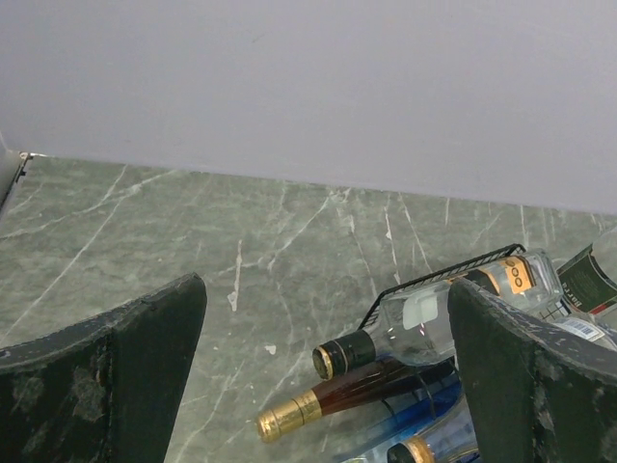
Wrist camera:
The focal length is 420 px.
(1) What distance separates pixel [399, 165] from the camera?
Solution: About 65.0 centimetres
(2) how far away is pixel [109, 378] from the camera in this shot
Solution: About 9.2 centimetres
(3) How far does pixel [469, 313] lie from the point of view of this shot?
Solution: About 11.9 centimetres
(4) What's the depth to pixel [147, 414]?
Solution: About 10.9 centimetres
